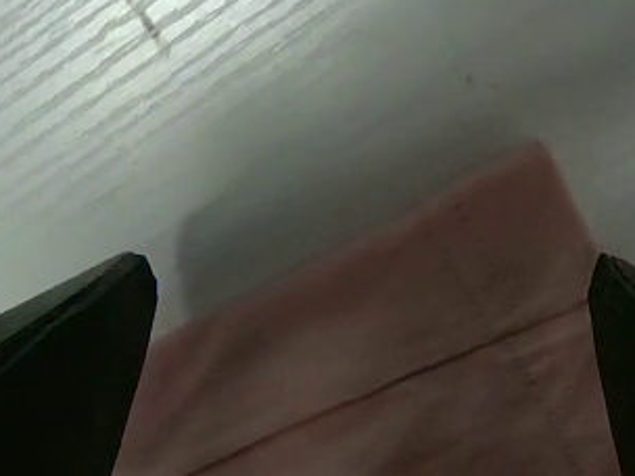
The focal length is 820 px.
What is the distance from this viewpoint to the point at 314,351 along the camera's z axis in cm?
17.1

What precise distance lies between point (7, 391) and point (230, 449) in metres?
0.084

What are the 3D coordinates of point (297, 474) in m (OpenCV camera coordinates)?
(-0.004, 0.050, 0.179)

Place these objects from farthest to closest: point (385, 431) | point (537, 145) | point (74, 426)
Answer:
1. point (385, 431)
2. point (537, 145)
3. point (74, 426)

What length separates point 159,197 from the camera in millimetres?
163

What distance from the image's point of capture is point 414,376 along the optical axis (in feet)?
0.561

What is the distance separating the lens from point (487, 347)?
0.168 metres

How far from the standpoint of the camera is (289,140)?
0.158 metres

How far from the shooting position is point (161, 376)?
17.5cm

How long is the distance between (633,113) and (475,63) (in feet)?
0.107

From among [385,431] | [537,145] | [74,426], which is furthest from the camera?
[385,431]

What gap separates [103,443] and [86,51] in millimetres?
71

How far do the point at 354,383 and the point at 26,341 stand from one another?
0.264 ft

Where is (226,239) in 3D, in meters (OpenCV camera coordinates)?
(-0.017, 0.000, 0.165)

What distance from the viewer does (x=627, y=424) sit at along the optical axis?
0.125 meters

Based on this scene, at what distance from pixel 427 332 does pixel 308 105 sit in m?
0.052

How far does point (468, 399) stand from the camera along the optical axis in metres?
0.172

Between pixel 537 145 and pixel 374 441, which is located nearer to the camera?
pixel 537 145

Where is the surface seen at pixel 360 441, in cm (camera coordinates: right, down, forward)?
(0.9, 4.3, 17.6)

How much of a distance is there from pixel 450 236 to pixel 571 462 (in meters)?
0.058

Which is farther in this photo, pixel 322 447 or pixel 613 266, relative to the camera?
pixel 322 447

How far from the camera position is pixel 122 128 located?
0.159 meters
